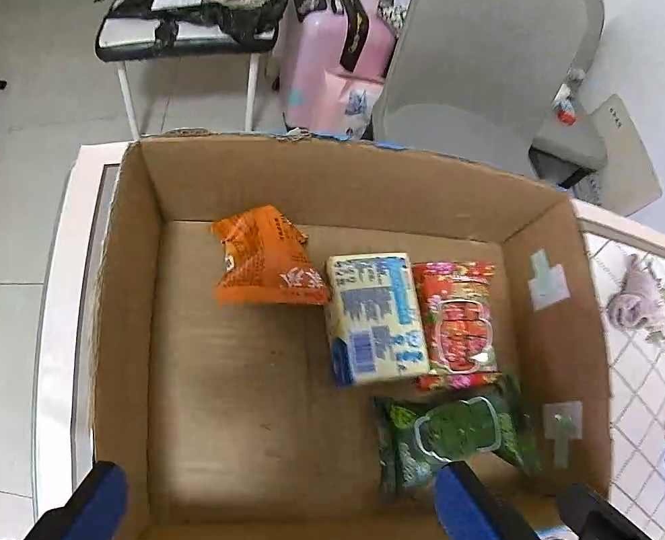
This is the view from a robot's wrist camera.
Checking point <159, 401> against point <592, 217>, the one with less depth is point <159, 401>.
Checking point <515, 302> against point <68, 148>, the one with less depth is point <515, 302>.
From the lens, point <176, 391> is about 11.0 inches away.
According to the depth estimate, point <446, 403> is 11.3 inches from the camera.
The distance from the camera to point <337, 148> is 10.5 inches.
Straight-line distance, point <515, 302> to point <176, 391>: 12.4 inches.
